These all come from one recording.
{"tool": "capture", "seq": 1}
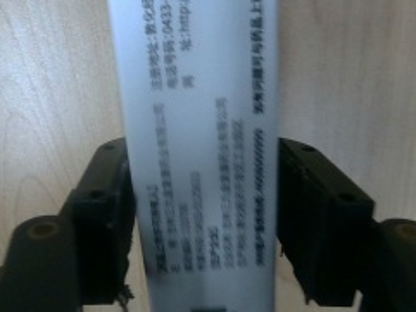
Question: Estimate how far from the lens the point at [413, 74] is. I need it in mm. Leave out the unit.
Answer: 171

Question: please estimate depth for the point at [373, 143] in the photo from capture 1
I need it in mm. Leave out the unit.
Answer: 181

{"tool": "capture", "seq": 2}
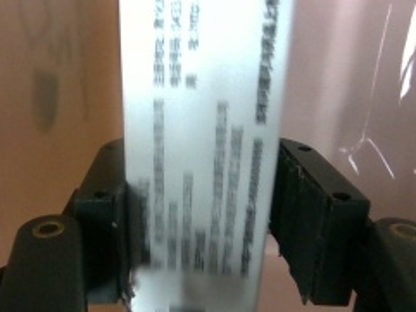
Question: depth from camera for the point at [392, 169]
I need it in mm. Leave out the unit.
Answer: 173

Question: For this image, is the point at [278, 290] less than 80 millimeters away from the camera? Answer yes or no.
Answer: No.

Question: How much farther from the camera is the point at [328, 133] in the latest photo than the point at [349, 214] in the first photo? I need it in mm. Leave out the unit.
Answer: 93

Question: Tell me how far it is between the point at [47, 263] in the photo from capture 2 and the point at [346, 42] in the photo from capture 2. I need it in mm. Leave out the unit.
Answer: 137

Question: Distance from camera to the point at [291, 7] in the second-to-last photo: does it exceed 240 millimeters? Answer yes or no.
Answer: No.

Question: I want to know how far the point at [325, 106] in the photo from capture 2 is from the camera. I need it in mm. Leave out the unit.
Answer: 162

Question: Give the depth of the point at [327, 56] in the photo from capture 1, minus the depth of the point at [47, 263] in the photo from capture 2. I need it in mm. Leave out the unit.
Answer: 103

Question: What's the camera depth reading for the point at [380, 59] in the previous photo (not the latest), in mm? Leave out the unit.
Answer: 167

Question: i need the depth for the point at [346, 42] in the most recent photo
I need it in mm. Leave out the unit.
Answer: 152

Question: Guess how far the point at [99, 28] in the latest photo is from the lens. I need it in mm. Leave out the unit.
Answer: 155

